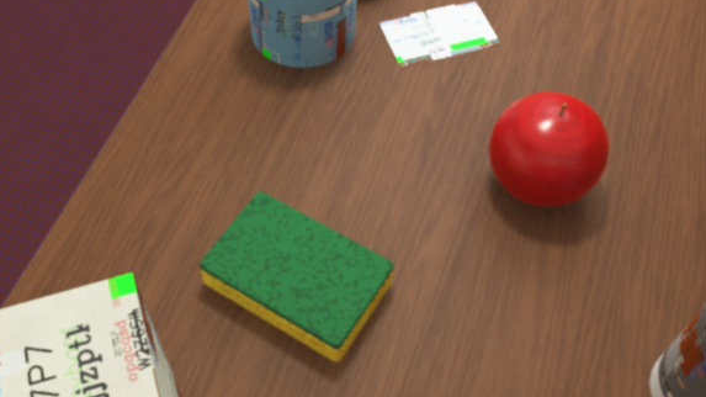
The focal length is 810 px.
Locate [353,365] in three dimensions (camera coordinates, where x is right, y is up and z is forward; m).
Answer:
(0.000, -0.104, 0.505)

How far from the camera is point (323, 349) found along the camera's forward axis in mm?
499

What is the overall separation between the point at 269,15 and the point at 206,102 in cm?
8.4

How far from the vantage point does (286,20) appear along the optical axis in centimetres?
59.7

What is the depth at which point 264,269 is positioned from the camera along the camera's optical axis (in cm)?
51.2

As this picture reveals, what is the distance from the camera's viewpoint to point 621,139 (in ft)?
2.012

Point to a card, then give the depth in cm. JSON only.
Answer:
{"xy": [439, 33], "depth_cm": 66.9}

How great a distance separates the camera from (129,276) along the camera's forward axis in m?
0.296

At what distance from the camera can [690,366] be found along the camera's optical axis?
0.451m

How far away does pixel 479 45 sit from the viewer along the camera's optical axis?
664 mm

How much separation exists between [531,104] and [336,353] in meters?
0.207

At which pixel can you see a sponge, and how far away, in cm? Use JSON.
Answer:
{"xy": [297, 274], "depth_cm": 51.0}

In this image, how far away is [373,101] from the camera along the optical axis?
2.058ft

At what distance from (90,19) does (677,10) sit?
3.948 feet

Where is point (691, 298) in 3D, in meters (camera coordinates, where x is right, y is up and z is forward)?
(0.220, -0.065, 0.540)
